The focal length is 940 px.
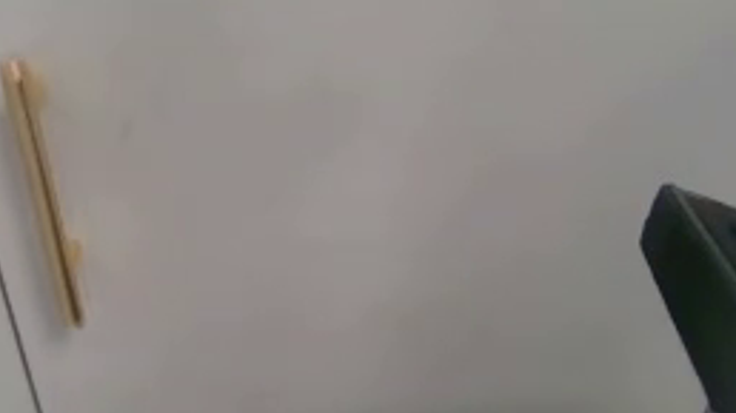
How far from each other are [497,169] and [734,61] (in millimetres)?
103

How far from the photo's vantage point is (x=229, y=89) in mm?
378

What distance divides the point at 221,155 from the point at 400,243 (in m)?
0.101

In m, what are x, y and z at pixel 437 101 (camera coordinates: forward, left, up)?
(0.398, -0.027, 0.043)

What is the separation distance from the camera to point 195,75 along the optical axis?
1.220ft

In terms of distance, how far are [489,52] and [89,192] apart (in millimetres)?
181

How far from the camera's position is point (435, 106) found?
1.313 ft

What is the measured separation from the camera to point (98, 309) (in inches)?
17.93

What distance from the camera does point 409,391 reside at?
0.531 m

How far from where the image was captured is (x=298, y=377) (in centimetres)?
51.1

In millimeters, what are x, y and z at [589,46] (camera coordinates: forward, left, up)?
(391, -85, 63)

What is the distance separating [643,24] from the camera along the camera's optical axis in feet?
1.270

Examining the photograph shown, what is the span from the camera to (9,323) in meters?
0.454

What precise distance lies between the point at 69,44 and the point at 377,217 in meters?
0.161

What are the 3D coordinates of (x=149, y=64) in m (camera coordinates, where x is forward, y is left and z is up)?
(0.366, 0.088, 0.056)

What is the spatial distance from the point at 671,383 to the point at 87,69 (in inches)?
14.81

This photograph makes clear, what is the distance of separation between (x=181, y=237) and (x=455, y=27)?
0.157 metres

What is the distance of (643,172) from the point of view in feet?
1.445
